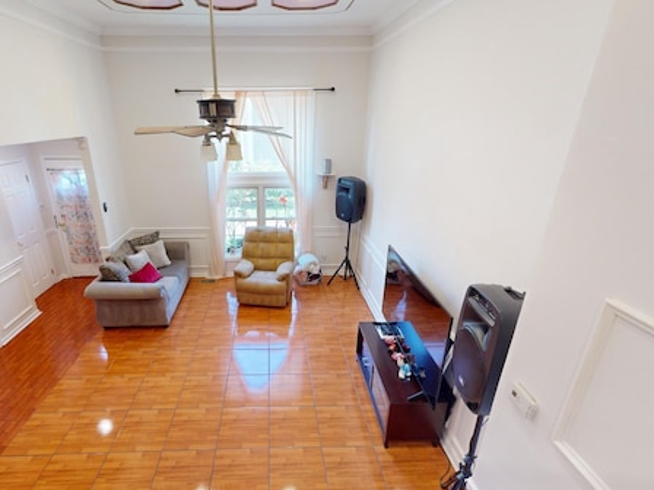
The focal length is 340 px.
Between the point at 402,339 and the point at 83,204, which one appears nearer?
the point at 402,339

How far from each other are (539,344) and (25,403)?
3895 millimetres

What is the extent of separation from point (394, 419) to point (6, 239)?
15.1 ft

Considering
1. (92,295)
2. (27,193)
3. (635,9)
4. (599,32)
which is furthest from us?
(27,193)

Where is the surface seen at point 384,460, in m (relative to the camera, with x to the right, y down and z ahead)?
(0.40, 1.60, 2.56)

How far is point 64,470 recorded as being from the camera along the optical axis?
2179 millimetres

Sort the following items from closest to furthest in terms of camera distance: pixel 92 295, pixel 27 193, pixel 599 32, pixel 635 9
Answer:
pixel 635 9 < pixel 599 32 < pixel 92 295 < pixel 27 193

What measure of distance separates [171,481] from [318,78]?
4.71 meters

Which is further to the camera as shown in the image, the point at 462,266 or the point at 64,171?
the point at 64,171

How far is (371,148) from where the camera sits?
186 inches

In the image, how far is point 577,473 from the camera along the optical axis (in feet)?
3.77

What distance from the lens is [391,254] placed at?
3.39 m

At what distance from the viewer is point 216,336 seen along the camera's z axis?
380 centimetres

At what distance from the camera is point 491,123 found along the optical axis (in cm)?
220

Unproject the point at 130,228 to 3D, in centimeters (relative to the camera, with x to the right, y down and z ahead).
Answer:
(-300, -25, 476)

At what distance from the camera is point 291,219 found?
5.34 meters

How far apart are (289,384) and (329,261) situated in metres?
2.61

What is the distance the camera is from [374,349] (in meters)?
3.05

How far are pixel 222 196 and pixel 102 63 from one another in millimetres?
2267

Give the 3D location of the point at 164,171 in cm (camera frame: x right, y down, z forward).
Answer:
(-240, -108, 467)

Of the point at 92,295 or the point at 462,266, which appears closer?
the point at 462,266

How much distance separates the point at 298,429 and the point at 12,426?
2.40m

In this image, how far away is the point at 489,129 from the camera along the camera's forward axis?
7.26 ft
